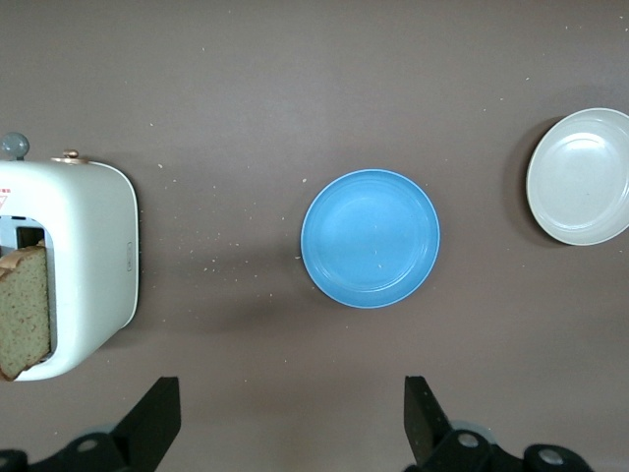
Q: State whether the fingertips appear to the right or left of the white toaster in the image. Answer in JSON.
A: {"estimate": "right"}
Q: In the image, does the white toaster appear up or down from the bread slice? Answer in JSON.
A: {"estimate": "up"}
Q: Would you say the bread slice is to the right of my fingertips? Answer in JSON.
A: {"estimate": false}
Q: which way does the white toaster need to move to get to the blue plate near (x=370, y=231)? left or right? Answer in JSON.
A: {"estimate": "right"}
Q: From the camera's viewpoint, does the blue plate near (x=370, y=231) sit closer or farther than the white toaster? Answer in JSON.
A: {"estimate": "farther"}
Q: On the screen, which way vertically is the blue plate near (x=370, y=231) from the bread slice? Up or down? Answer in JSON.
A: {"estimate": "up"}
